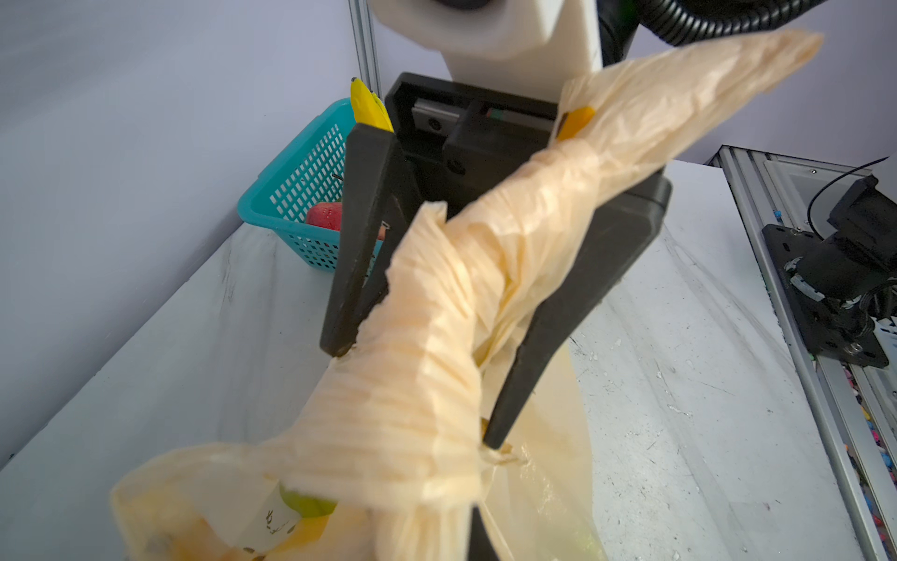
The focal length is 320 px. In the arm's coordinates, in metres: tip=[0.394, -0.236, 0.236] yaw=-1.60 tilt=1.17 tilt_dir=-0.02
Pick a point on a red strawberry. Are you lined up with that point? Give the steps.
Red strawberry: at (323, 216)
Spot straight below the gripper: (446, 525)
Gap right in the picture ≈ -0.130 m
Gap up in the picture ≈ 0.255 m
Picture right, in the arm's axes = (cos(yaw), sin(yaw)) = (cos(-1.60), sin(-1.60)) = (-0.029, -1.000)
Picture up, in the arm's axes = (-sin(yaw), cos(yaw)) = (1.000, -0.029)
Move = gap right · picture right + gap up · picture up = -0.130 · (-0.029, -1.000) + 0.255 · (1.000, -0.029) = (0.259, 0.123) m
New position = tip + move = (0.394, -0.236) + (0.259, 0.123) = (0.653, -0.113) m
Length of the move = √(0.259² + 0.123²) = 0.287 m
Lined up (within 0.02 m)? 0.287 ≥ 0.02, so no
